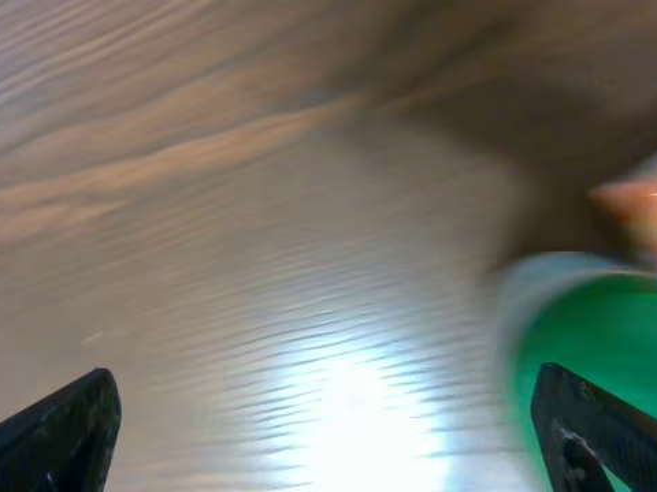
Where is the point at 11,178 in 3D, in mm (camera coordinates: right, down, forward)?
(-181, -39, 247)

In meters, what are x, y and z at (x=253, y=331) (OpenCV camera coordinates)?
(-0.038, 0.043, 0.224)

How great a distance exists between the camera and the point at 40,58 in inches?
9.22

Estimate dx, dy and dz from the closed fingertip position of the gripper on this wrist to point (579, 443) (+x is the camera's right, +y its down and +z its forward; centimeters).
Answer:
(4.7, 0.1, -1.5)

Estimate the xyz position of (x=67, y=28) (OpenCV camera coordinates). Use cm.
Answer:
(-13.8, -11.5, 22.8)

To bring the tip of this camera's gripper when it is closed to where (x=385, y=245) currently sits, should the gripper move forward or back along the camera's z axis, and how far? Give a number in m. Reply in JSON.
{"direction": "forward", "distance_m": 0.110}

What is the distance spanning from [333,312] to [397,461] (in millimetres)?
79

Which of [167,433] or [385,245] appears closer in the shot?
[385,245]

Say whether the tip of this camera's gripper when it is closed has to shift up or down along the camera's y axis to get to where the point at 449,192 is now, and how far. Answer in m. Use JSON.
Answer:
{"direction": "up", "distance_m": 0.058}

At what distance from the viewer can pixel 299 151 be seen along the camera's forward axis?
0.209m

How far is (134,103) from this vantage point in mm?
225

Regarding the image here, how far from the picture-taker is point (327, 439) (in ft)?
0.726

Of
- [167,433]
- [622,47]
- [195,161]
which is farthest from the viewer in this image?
[167,433]

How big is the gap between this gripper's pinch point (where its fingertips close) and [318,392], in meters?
0.131

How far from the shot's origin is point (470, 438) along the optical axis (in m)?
0.206

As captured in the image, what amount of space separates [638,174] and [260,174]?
0.527 ft

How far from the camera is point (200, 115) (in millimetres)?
218

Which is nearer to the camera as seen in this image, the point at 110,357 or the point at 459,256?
the point at 459,256

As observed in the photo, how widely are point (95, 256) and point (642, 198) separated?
25.8 cm

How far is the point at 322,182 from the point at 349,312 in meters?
0.063

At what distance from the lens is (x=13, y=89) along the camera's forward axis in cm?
24.0

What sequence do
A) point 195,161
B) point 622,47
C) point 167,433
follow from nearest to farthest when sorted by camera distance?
point 622,47
point 195,161
point 167,433

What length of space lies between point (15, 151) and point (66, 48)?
65mm

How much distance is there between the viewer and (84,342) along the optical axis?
24.8 centimetres

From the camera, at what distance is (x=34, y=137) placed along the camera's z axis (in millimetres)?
241

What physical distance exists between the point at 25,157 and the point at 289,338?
180 mm
